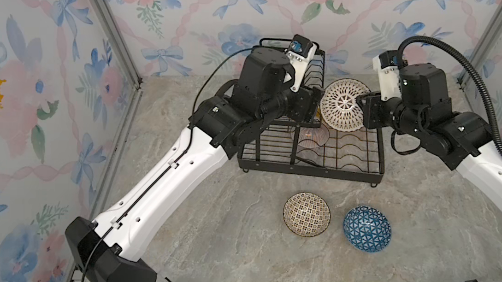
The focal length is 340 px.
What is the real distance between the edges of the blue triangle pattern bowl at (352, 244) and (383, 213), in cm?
11.0
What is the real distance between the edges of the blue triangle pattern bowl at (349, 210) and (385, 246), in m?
0.12
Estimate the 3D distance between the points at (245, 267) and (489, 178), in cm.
58.8
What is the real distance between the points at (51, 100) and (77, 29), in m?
0.22
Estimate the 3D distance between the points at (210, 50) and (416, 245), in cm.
85.4
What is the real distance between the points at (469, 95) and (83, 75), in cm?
126.4
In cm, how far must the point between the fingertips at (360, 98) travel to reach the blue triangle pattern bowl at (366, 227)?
35.2
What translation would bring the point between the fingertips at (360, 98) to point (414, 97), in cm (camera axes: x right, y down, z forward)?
4.2, 0.8, -19.9
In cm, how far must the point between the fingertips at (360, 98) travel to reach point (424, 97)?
22.0
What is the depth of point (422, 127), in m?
0.54
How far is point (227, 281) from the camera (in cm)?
80.9
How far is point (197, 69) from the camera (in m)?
1.24
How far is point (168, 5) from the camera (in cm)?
103.9
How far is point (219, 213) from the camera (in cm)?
91.4
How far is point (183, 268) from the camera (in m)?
0.83
